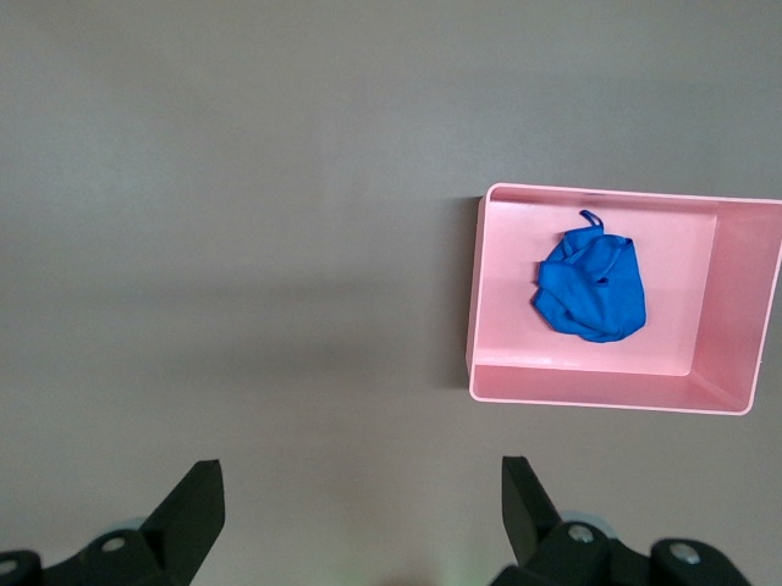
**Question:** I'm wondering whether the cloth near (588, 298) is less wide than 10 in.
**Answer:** Yes

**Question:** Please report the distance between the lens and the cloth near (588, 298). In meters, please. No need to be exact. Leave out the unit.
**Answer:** 0.57

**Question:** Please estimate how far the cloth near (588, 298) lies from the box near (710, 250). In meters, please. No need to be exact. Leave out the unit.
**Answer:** 0.18

